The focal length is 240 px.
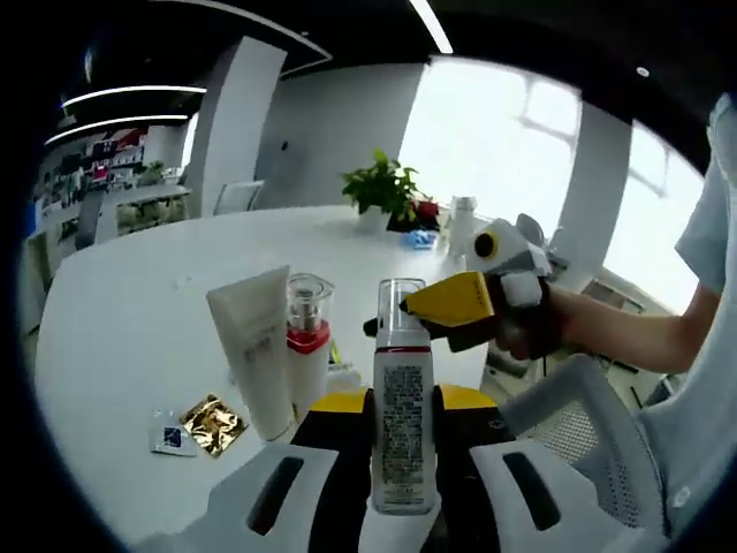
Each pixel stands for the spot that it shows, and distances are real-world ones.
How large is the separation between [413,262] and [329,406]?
0.76m

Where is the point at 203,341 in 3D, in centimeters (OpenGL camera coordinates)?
(-28.2, -8.7, -27.5)

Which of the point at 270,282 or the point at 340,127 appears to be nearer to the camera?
the point at 270,282

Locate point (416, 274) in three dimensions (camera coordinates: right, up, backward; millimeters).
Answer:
(71, 24, -718)

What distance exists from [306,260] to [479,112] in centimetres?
233.3

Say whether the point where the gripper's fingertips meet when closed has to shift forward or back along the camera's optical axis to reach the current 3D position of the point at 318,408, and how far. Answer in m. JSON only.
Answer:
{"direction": "back", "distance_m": 0.039}

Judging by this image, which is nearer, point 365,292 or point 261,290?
point 261,290

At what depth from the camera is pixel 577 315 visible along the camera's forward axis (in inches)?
6.90

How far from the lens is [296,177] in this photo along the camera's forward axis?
2.68 meters

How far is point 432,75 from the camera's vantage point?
1.87m

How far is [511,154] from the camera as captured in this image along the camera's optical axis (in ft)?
6.32

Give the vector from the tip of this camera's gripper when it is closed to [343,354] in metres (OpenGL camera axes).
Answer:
(-0.069, -0.055, -0.223)

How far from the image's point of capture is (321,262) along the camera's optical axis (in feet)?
2.12

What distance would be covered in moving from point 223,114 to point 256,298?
2.73 meters

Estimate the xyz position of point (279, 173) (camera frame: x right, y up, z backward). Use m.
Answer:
(-1.482, 1.436, -2.723)

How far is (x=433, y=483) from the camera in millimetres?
78

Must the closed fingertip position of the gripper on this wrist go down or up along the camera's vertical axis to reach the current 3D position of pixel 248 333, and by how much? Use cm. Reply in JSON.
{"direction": "up", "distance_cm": 2.1}

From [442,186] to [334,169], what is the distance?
1232 mm

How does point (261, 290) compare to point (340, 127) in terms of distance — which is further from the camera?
point (340, 127)

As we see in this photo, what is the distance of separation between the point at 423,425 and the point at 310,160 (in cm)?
306.7

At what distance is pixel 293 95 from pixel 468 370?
11.836 ft

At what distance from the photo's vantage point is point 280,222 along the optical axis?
932mm

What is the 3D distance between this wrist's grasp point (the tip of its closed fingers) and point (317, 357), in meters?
0.08

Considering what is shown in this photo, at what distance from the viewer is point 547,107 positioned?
5.213ft

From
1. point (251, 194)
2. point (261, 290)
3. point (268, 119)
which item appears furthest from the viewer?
point (268, 119)

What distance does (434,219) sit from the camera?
62.03 inches

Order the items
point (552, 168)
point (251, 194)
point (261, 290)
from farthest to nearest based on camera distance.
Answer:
point (552, 168)
point (251, 194)
point (261, 290)
